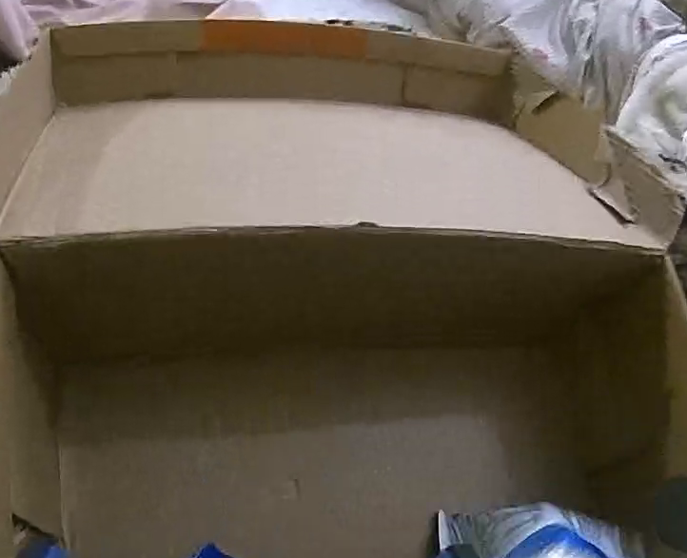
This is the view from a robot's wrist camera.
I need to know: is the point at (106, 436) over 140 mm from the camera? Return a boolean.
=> true
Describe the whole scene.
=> A cardboard box lies open, with its lid folded back behind it. The main part looks mostly empty, with something shiny and some blue shapes at the bottom edge of the view. Pale, crumpled fabric is visible in the background.
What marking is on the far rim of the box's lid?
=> An orange strip
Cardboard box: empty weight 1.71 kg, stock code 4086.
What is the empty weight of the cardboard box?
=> 1.71 kg
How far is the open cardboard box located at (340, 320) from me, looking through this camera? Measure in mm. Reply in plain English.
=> Along the camera's viewing axis, the open cardboard box located at (340, 320) is 258 mm out.
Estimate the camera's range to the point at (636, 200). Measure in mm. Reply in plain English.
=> From the lens, the point at (636, 200) is about 275 mm away.
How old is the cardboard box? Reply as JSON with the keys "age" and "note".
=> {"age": null, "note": "The photo doesn't show how old the box is."}
